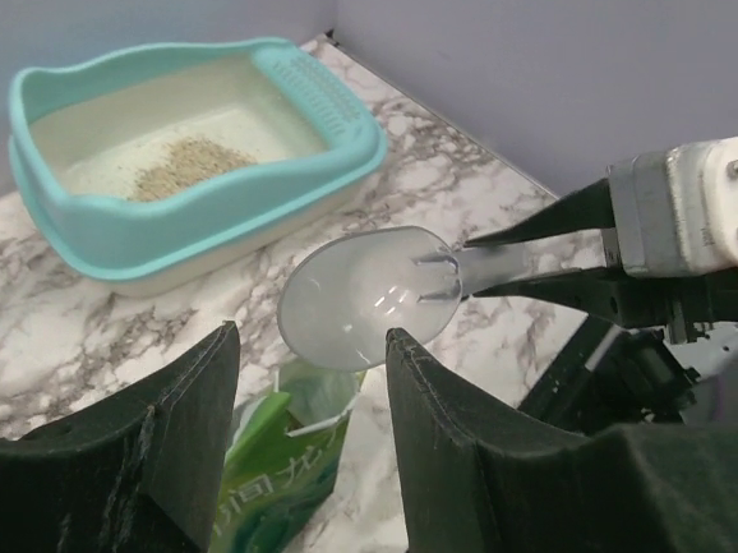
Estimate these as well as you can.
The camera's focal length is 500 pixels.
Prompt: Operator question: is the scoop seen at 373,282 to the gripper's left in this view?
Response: No.

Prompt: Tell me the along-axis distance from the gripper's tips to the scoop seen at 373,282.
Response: The scoop seen at 373,282 is 7.4 centimeters ahead.

